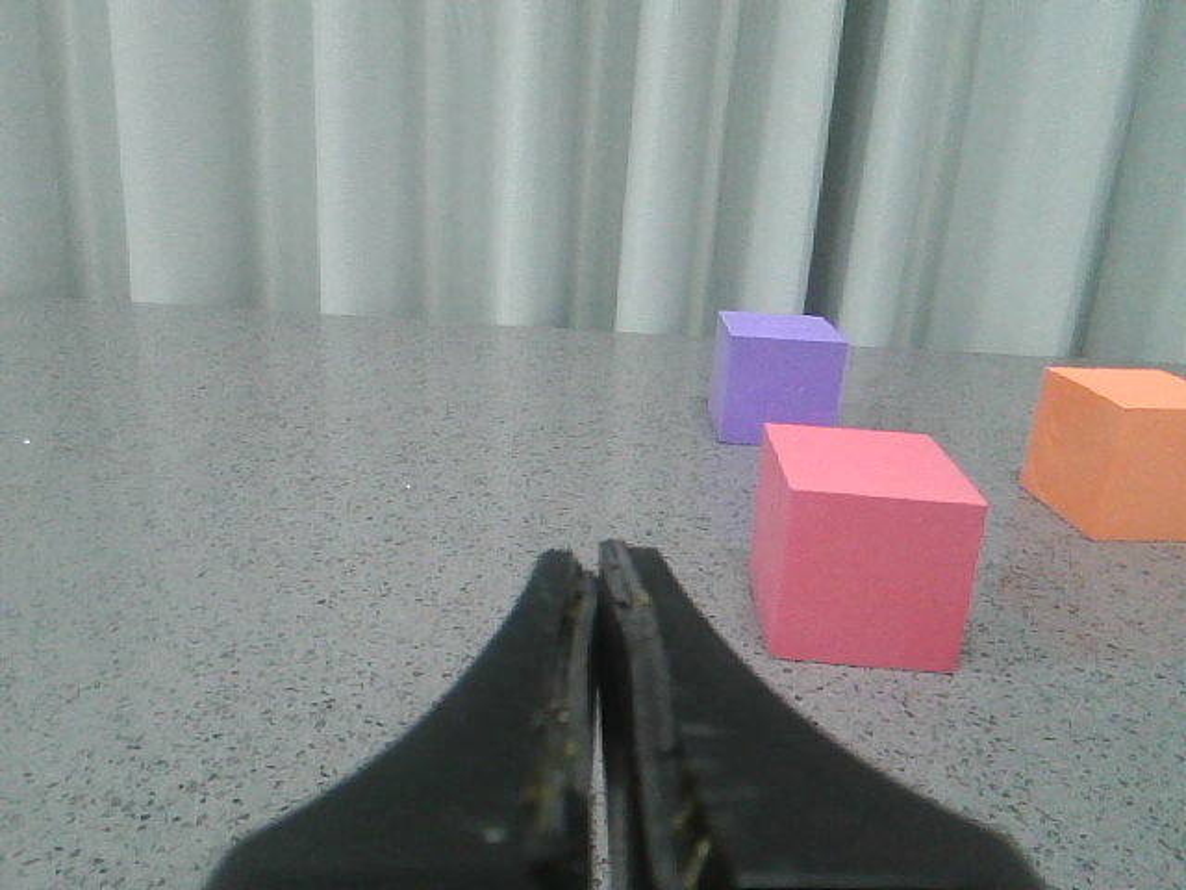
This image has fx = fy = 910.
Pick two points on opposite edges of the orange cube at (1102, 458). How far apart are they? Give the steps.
Actual size ≈ 8.3 cm
Endpoints: (1102, 368), (1102, 540)
Apparent size = 540 - 368 = 172 px
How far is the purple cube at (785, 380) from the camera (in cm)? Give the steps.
Actual size ≈ 6.8 cm
Endpoints: (713, 376), (841, 384)
Apparent size = √((841 - 713)² + (384 - 376)²) = 128 px
Distance from the camera = focal length · actual size / apparent size = 910 · 6.8 / 128 = 48.3 cm
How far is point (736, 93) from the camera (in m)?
0.696
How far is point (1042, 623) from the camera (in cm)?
33.2
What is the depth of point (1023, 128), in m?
0.687
